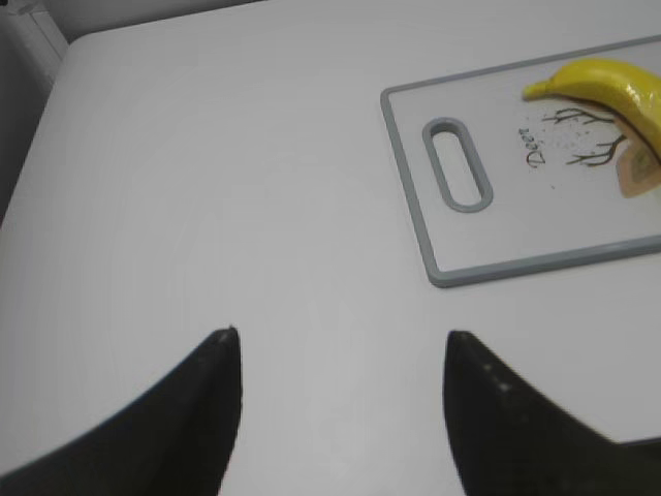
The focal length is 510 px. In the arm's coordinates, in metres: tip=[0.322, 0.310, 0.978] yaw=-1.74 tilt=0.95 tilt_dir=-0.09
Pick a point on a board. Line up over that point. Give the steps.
Board: pixel (413, 186)
Spot straight below the gripper: (377, 491)
Offset right in the image ~ 0.039 m
Offset up in the image ~ 0.229 m
Image right, in the arm's axes = (cos(yaw), sin(yaw)) = (cos(-1.74), sin(-1.74)) = (-0.168, -0.986)
Image up, in the arm's axes = (-sin(yaw), cos(yaw)) = (0.986, -0.168)
Move = offset right * image right + offset up * image up = 0.039 * (-0.168, -0.986) + 0.229 * (0.986, -0.168) = (0.219, -0.077) m
New position = tip + move = (0.322, 0.310) + (0.219, -0.077) = (0.541, 0.233) m
Distance to move = sqrt(0.219**2 + (-0.077)**2) = 0.232 m
Lined up to begin with (within 0.02 m)? 0.232 >= 0.02, so no
